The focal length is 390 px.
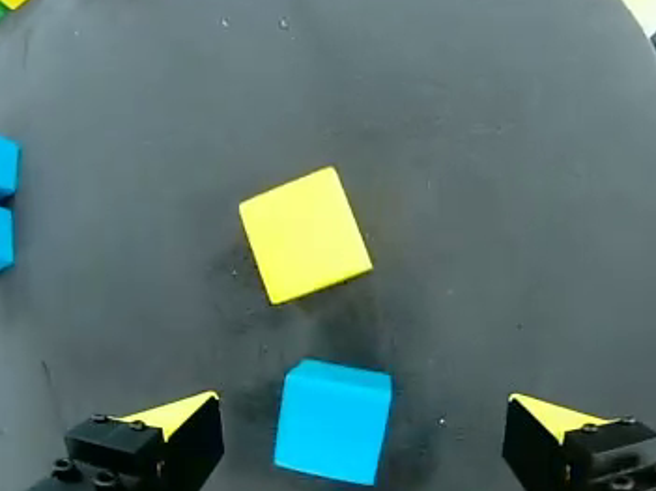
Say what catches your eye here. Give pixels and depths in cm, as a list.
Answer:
- yellow cube (305,232): 10.7 cm

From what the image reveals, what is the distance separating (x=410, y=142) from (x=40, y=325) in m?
0.188

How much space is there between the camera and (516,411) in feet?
0.300

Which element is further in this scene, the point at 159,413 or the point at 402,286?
the point at 402,286

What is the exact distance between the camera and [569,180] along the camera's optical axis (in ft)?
0.412

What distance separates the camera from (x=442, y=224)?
131 mm

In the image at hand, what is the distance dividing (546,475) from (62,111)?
247mm

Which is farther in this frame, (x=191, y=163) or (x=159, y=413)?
(x=191, y=163)

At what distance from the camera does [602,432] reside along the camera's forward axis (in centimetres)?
6.2

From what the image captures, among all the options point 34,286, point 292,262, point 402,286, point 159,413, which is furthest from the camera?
point 34,286

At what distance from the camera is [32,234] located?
0.521ft

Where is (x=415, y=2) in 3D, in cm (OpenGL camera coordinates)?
(3.6, 10.5, -14.3)

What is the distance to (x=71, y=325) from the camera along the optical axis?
14.9 centimetres

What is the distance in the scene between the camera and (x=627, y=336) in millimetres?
114

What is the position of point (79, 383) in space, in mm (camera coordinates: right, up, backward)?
(-115, -61, -145)

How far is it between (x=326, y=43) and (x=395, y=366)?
5.01 inches

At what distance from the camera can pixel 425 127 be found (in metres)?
0.136

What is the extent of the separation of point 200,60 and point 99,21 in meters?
0.090
